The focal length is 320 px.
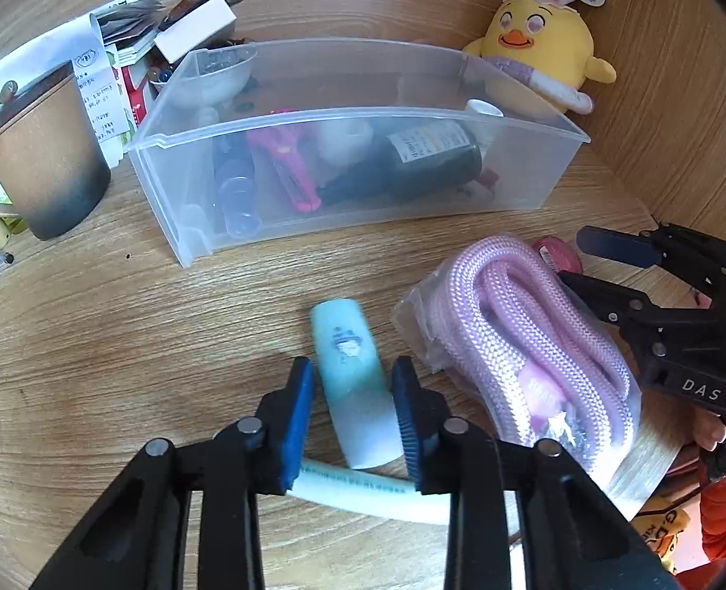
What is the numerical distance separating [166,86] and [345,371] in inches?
6.80

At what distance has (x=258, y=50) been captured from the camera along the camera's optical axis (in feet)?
0.594

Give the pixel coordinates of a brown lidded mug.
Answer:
(42, 156)

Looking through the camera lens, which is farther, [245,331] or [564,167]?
[564,167]

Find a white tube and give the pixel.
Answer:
[380, 493]

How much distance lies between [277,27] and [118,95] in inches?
7.48

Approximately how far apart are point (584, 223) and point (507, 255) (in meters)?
0.156

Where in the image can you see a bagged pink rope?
(523, 341)

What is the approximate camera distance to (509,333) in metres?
0.117

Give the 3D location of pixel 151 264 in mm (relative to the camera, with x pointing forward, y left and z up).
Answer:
(149, 120, 17)

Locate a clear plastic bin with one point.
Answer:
(354, 126)

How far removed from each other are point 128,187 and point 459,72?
12.37 inches

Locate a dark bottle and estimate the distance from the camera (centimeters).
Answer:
[405,160], 14.3 centimeters

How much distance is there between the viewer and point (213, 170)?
113 mm

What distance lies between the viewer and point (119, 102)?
165 millimetres

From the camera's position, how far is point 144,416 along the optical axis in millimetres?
107

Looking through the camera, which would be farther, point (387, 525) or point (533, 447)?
point (387, 525)

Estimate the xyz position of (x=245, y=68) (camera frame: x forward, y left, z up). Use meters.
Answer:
(0.193, 0.094, 0.184)

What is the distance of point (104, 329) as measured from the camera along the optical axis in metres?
0.124

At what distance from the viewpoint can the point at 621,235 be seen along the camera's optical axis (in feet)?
0.454

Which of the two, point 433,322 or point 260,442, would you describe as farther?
point 433,322

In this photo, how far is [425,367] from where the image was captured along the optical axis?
13.7cm
